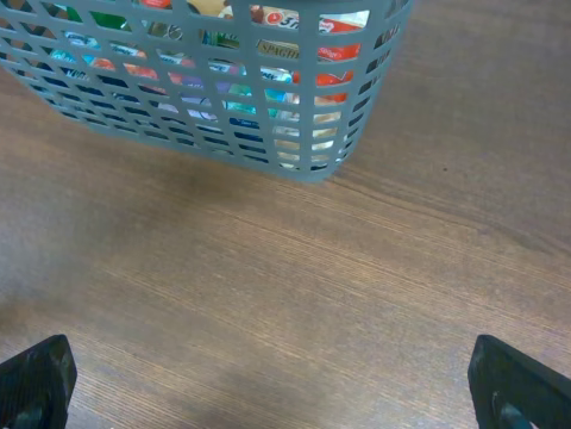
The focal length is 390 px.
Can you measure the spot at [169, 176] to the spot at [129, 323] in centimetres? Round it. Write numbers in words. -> Sixteen centimetres.
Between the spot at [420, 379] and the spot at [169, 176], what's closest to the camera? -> The spot at [420, 379].
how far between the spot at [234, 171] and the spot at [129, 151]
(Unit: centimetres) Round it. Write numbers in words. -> Thirteen centimetres.
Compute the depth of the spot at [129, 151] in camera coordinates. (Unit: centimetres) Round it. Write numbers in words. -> Forty-five centimetres.
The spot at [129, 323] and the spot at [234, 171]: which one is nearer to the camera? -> The spot at [129, 323].
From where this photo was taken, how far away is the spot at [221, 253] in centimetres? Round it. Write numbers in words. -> Forty centimetres.
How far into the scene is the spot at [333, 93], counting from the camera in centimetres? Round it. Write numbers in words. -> Twenty-five centimetres.
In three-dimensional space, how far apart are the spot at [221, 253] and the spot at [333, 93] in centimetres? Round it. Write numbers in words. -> Twenty-one centimetres.
